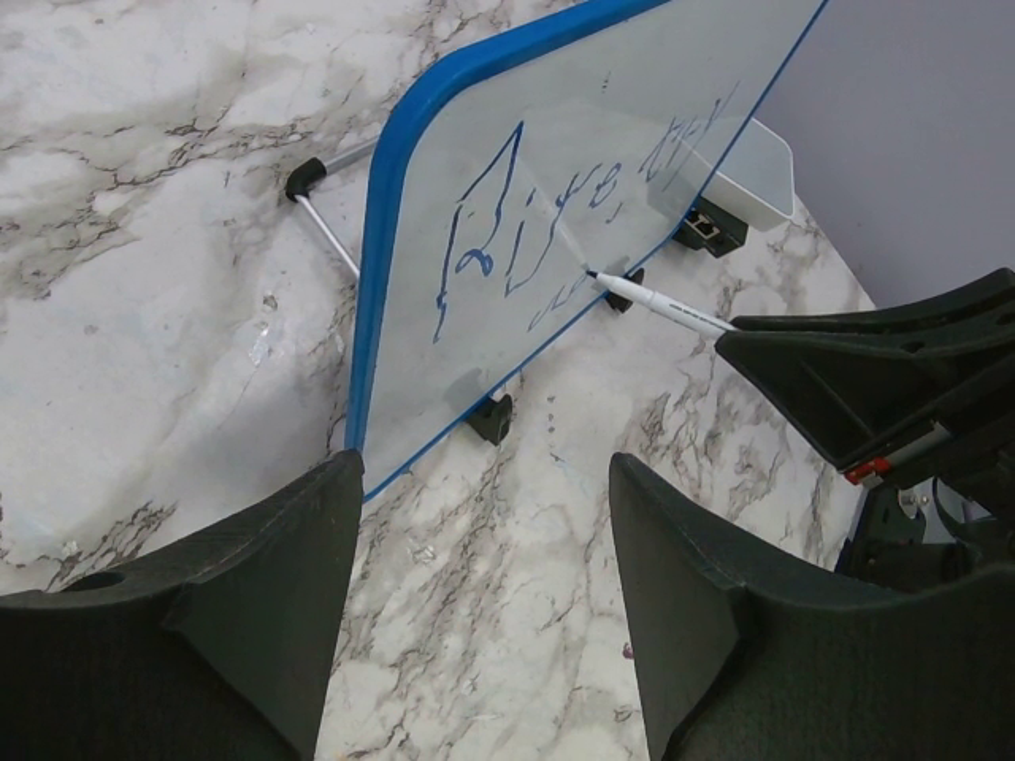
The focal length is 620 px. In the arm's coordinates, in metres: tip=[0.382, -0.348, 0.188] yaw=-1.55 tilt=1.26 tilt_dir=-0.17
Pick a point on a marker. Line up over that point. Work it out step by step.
Marker: pixel (685, 316)
Spot straight below the gripper: (310, 532)
Offset right in the image ≈ 0.144 m
Offset up in the image ≈ 0.102 m
Image right, in the arm's axes = (cos(yaw), sin(yaw)) = (cos(-1.55), sin(-1.55)) = (0.021, -1.000)
Image up, in the arm's axes = (-sin(yaw), cos(yaw)) = (1.000, 0.021)
Move = offset right × image right + offset up × image up = 0.144 × (0.021, -1.000) + 0.102 × (1.000, 0.021) = (0.105, -0.142) m
New position = tip + move = (0.382, -0.348) + (0.105, -0.142) = (0.487, -0.490) m
Distance to move = √(0.105² + (-0.142)²) = 0.177 m
Already lined up (within 0.02 m)? 0.177 ≥ 0.02, so no
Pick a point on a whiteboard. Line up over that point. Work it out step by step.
Whiteboard: pixel (555, 146)
Spot straight below the gripper: (310, 532)
Offset right in the image ≈ 0.015 m
Offset up in the image ≈ 0.092 m
Image right, in the arm's axes = (cos(yaw), sin(yaw)) = (cos(-1.55), sin(-1.55)) = (0.021, -1.000)
Image up, in the arm's axes = (-sin(yaw), cos(yaw)) = (1.000, 0.021)
Move = offset right × image right + offset up × image up = 0.015 × (0.021, -1.000) + 0.092 × (1.000, 0.021) = (0.092, -0.013) m
New position = tip + move = (0.382, -0.348) + (0.092, -0.013) = (0.474, -0.361) m
Distance to move = √(0.092² + (-0.013)²) = 0.093 m
Already lined up (within 0.02 m)? 0.093 ≥ 0.02, so no
